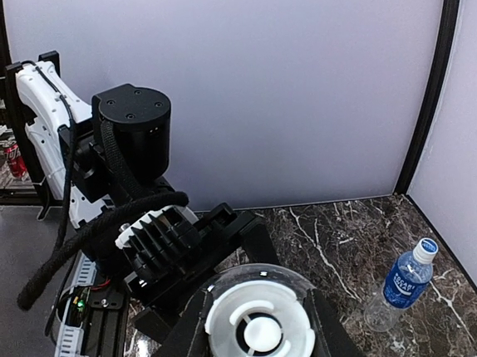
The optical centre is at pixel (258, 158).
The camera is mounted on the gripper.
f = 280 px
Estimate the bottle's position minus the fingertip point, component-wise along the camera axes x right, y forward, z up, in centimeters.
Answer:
(20.8, 23.6, -11.3)
